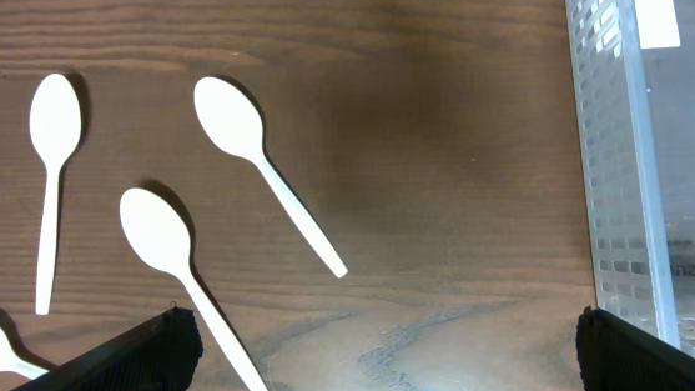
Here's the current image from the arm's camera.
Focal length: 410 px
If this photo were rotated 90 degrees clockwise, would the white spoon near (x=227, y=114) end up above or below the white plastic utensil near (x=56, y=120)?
Below
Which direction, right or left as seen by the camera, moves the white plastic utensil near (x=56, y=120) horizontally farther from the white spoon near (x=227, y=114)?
Left
